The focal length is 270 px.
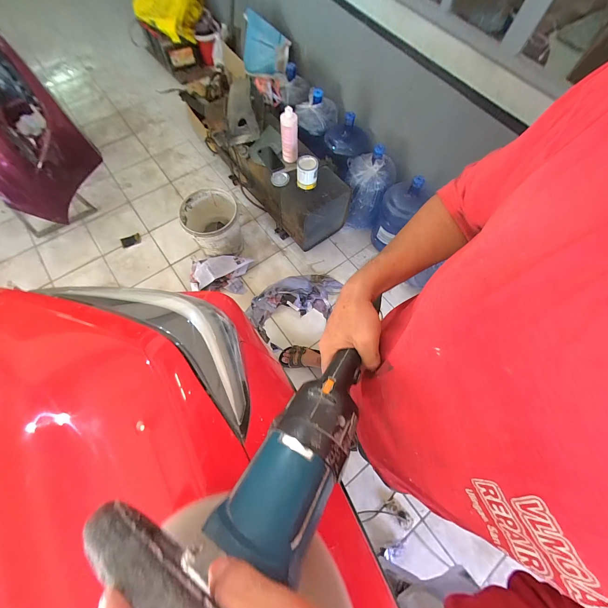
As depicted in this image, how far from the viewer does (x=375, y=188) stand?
4.654 feet

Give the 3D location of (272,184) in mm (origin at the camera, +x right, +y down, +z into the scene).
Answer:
(-156, -586, 1306)

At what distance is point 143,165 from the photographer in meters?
1.814

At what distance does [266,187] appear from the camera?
147.8cm

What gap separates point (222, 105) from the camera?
1522 mm

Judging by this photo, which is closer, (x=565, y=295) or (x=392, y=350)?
(x=565, y=295)

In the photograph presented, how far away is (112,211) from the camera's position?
1703 mm

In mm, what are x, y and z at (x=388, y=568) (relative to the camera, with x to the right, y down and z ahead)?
(259, 816, 824)

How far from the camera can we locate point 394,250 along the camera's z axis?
363 mm

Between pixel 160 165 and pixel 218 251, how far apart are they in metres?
0.911

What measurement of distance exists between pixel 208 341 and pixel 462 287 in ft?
1.338

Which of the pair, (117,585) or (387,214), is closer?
(117,585)

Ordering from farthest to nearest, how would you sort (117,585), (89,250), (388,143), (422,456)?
(89,250) → (388,143) → (422,456) → (117,585)

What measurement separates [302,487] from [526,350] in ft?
0.741

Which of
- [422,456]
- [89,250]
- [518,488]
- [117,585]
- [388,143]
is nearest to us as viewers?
[117,585]

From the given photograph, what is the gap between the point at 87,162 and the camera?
1344mm

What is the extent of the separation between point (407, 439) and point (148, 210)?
76.87 inches

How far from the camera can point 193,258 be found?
158.9 centimetres

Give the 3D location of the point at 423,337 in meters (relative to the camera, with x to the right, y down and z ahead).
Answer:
(0.124, 0.035, 0.276)

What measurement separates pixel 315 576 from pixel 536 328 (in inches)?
12.81

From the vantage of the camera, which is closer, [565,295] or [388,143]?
[565,295]

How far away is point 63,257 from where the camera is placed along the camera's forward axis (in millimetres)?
1570

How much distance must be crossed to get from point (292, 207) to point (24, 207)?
4.187 feet
